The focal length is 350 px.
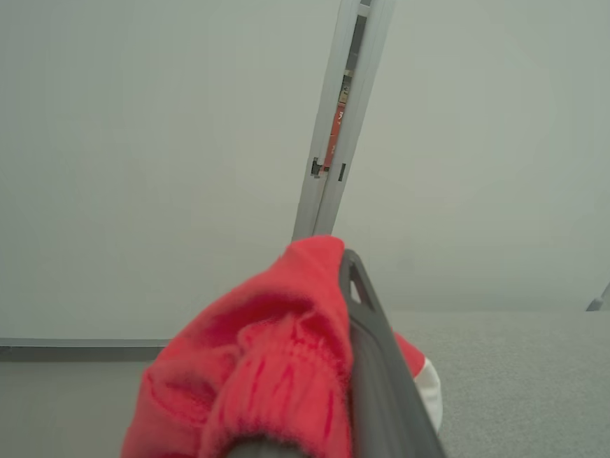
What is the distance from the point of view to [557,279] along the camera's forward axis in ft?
2.531

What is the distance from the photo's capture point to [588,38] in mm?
532

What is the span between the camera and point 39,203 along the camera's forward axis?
516 mm

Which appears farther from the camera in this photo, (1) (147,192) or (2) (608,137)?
(2) (608,137)

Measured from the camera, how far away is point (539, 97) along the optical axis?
56.9 cm

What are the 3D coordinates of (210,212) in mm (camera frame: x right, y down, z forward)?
(-156, -27, 579)

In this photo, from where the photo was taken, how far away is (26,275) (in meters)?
0.561

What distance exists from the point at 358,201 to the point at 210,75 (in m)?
0.314

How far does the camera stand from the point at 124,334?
25.63 inches

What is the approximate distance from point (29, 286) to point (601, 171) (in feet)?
3.563

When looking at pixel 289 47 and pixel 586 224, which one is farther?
pixel 586 224

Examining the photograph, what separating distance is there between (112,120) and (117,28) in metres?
0.119

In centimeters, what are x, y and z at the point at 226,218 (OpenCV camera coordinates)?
(-13.3, -1.8, 58.8)

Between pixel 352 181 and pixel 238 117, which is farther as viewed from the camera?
pixel 352 181

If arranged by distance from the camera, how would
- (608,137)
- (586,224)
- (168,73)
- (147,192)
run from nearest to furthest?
(168,73)
(147,192)
(608,137)
(586,224)

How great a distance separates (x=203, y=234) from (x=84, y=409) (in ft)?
1.125

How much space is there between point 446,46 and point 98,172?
55.8cm

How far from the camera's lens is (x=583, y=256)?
75.2 cm

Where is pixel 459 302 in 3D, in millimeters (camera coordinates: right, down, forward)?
(354, 169, 760)

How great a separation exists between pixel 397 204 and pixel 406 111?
0.165m

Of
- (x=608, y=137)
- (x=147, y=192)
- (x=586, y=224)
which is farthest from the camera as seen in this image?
(x=586, y=224)

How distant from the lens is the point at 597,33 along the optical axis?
1.736 feet

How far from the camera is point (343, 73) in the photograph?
519 mm
